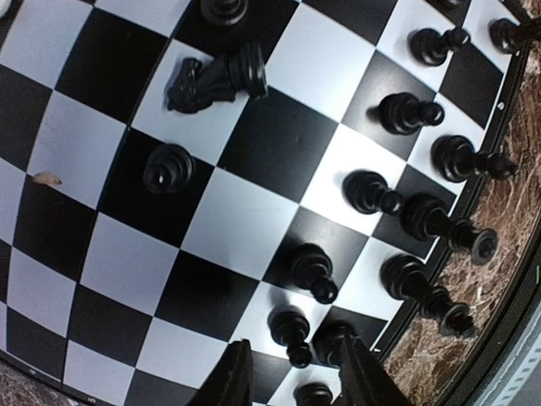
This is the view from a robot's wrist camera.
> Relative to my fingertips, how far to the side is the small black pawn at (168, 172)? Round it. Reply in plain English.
About 4 centimetres left, I think.
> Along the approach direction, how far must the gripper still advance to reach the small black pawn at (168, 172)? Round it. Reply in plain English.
2 centimetres in the pointing direction.
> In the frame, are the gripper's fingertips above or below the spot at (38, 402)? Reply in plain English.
The gripper's fingertips appear above the spot at (38, 402) in the frame.
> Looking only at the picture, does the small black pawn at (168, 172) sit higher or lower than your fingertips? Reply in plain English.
In the picture, the small black pawn at (168, 172) appears higher than the fingertips.
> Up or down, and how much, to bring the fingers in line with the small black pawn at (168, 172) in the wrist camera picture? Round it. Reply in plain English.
5 centimetres up in the wrist view.
